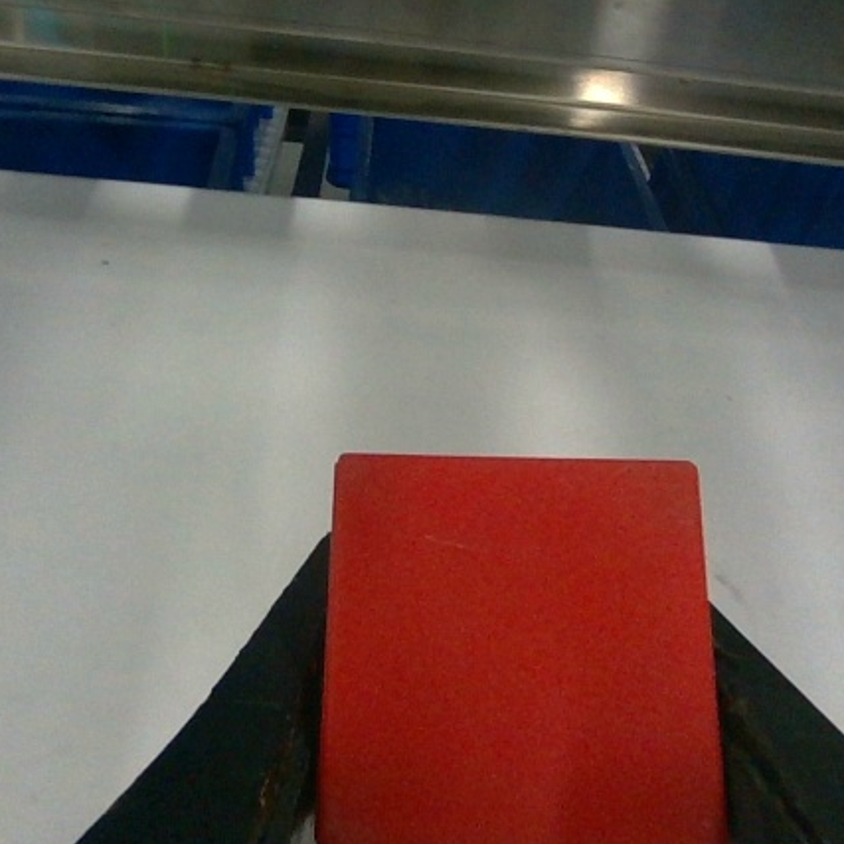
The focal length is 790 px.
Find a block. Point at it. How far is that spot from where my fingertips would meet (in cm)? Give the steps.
Where the fingertips would meet: at (487, 568), depth ≈ 10.1 cm
Block: at (516, 647), depth ≈ 7.2 cm
Forward = object depth - fingertip depth = 7.2 - 10.1 = -2.9 cm
Right of the fingertips ≈ 0.0 cm
Down from the fingertips ≈ 0.1 cm
Distance = sqrt(forward^2 + right^2 + down^2) = sqrt((-2.9)^2 + 0.0^2 + 0.1^2) = 2.9 cm
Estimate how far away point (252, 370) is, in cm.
36.1
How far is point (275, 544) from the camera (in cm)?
30.9
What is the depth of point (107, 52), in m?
0.338
